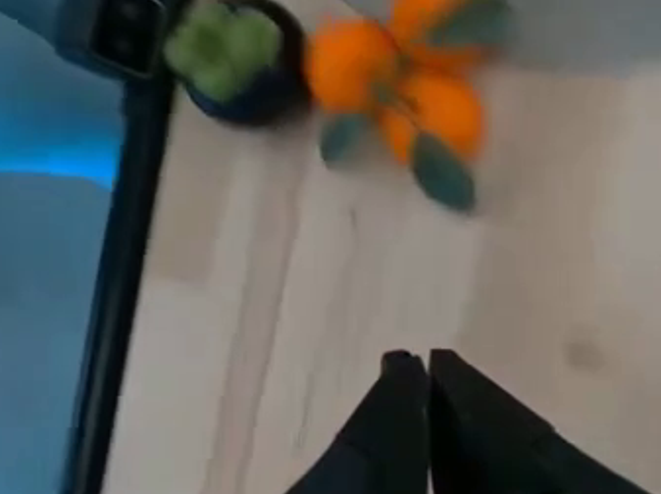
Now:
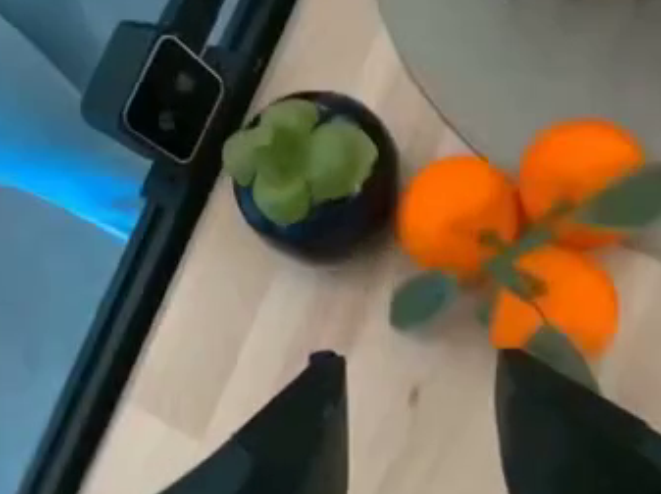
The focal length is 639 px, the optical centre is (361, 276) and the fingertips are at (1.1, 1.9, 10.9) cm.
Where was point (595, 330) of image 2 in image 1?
[466, 135]
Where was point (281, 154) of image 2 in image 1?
[205, 44]
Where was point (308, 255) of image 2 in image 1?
[255, 127]
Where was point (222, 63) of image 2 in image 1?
out of view
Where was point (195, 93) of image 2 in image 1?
[141, 18]
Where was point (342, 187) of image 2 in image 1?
[258, 60]
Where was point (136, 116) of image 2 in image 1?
[97, 44]
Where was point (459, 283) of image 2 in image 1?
[364, 119]
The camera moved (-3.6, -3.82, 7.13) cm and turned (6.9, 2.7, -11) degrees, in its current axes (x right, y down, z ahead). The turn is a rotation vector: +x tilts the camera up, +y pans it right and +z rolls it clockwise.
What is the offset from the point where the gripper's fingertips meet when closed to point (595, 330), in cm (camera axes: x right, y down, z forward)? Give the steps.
Match in image 1: (466, 135)
Lens distortion: small
Without the rotation = (466, 135) rotated by (-6.9, -2.7, 11) degrees = (451, 233)
Parallax in x = 451 - 595 = -144 px
Pixels from centre = 451 - 361 = 90 px
Depth = (focal length × move right - pixels from centre × move ahead) / parallax = (639 × (-3.6) - 90 × 7.13) / (-144) = (-2300.4 - 641.7) / (-144) = -2942.1 / (-144) = 20.4 cm
Right of the camera = (x - centre x) × depth / focal length = (595 - 361) × 20.4 / 639 = 7.5 cm
Down from the camera = (y - centre y) × depth / focal length = (330 - 276) × 20.4 / 639 = 1.7 cm
Offset = (right, down, depth) - fingertips = (7.5, 1.7, 20.4) - (1.1, 1.9, 10.9) = (6.4, -0.2, 9.5) cm
If I closed now, would that point be between the fingertips? no
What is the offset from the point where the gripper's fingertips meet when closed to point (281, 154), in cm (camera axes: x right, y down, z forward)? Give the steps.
Match in image 1: (205, 44)
Lens distortion: small
Without the rotation = (205, 44) rotated by (-6.9, -2.7, 11) degrees = (218, 98)
Parallax in x = 218 - 281 = -63 px
Pixels from centre = 218 - 361 = -143 px
Depth = (focal length × move right - pixels from centre × move ahead) / parallax = (639 × (-3.6) - (-143) × 7.13) / (-63) = (-2300.4 - (-1019.59)) / (-63) = -1280.81 / (-63) = 20.3 cm
Right of the camera = (x - centre x) × depth / focal length = (281 - 361) × 20.3 / 639 = -2.5 cm
Down from the camera = (y - centre y) × depth / focal length = (154 - 276) × 20.3 / 639 = -3.9 cm
Offset = (right, down, depth) - fingertips = (-2.5, -3.9, 20.3) - (1.1, 1.9, 10.9) = (-3.6, -5.8, 9.4) cm
If I closed now, would that point be between the fingertips? no
